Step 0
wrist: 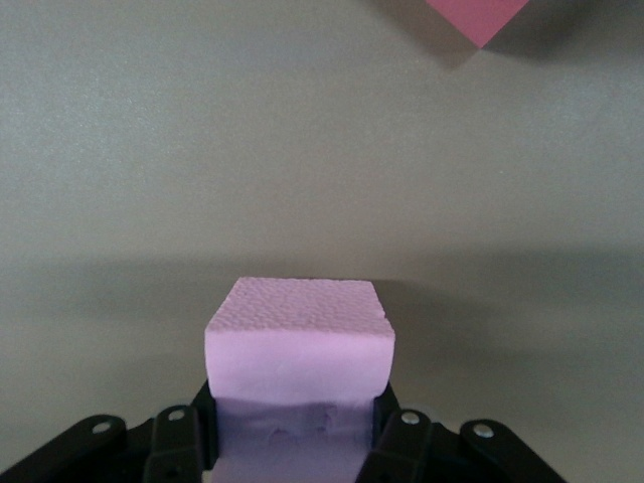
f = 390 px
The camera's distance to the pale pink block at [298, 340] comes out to 12cm.
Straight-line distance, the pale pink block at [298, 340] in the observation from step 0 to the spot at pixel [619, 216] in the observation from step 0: 18cm.
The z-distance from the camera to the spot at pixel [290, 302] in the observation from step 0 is 15cm.
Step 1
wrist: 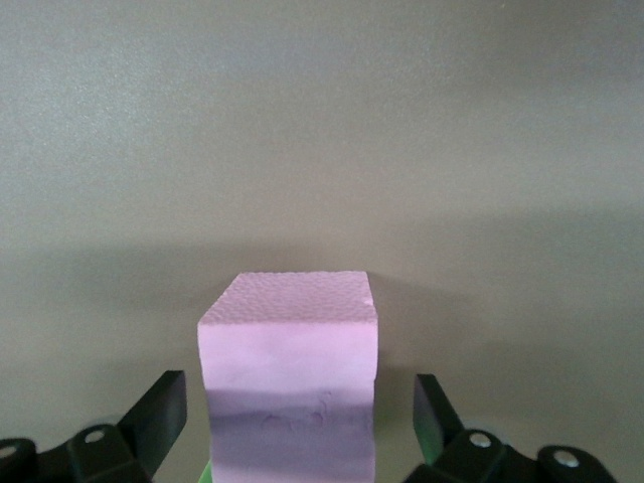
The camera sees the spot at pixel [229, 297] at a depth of 15cm.
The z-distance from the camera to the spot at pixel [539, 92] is 16cm.
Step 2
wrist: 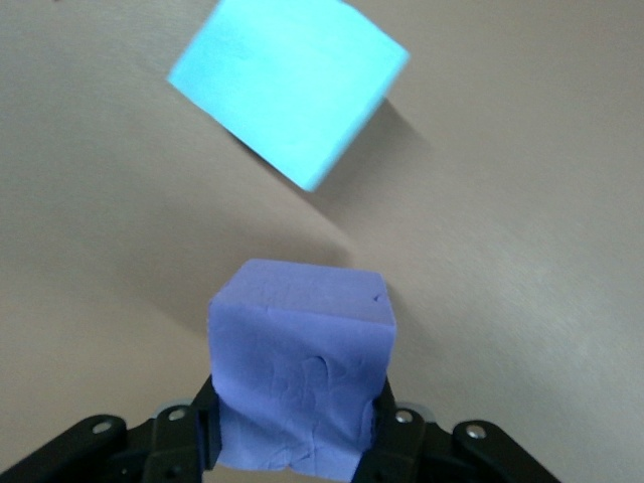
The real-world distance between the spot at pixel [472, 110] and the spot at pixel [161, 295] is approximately 18cm.
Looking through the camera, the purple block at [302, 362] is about 12cm away.
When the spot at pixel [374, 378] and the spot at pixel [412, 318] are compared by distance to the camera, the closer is the spot at pixel [374, 378].
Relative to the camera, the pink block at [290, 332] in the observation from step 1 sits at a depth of 13cm.
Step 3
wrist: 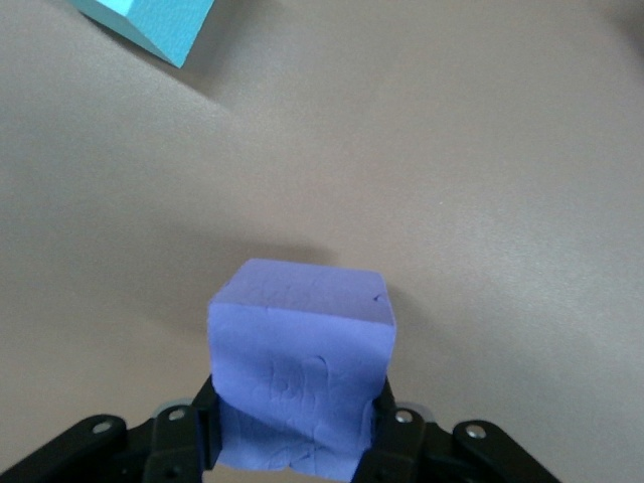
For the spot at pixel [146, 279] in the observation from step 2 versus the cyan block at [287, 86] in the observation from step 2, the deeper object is the spot at pixel [146, 279] in the observation from step 2.
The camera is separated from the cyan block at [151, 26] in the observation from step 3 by 16cm.
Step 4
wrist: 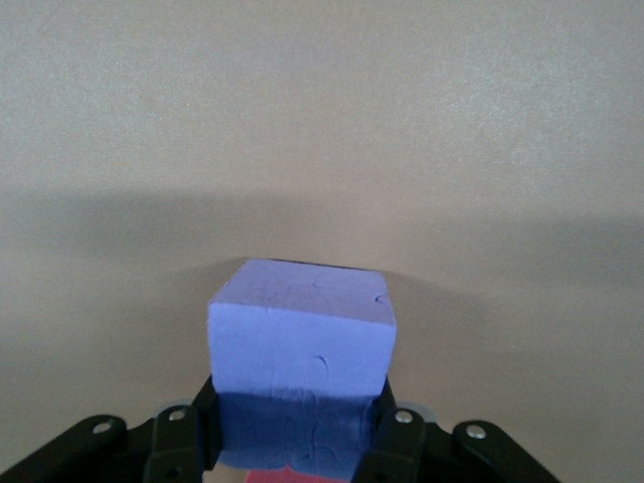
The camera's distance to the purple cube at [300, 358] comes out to 12cm.
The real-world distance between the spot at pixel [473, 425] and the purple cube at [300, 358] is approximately 5cm.
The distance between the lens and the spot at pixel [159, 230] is 18cm.
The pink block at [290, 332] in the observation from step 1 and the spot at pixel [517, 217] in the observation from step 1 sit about 11cm from each other.
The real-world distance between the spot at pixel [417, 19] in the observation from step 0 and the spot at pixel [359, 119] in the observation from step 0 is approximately 5cm.
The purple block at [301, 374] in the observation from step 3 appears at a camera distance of 12cm.
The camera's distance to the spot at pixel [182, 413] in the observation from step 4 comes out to 12cm.
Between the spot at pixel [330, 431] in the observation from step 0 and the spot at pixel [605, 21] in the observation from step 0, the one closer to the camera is the spot at pixel [330, 431] in the observation from step 0.
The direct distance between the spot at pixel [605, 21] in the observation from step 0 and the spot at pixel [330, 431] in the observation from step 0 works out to 22cm.
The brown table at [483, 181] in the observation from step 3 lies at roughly 21cm from the camera.
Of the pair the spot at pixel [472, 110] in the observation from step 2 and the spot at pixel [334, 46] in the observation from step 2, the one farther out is the spot at pixel [472, 110] in the observation from step 2.
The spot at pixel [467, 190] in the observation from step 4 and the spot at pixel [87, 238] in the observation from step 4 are 18cm apart.
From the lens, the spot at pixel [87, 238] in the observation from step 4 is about 19cm away.
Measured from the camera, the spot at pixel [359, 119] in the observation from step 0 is 19cm away.
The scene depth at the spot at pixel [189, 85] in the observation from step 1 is 16cm.
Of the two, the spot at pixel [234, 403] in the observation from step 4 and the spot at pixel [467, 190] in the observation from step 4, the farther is the spot at pixel [467, 190] in the observation from step 4.
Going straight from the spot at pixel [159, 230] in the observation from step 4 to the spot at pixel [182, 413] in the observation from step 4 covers 10cm.
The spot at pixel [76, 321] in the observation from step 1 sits 19cm from the camera.
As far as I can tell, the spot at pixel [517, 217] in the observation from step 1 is 17cm from the camera.
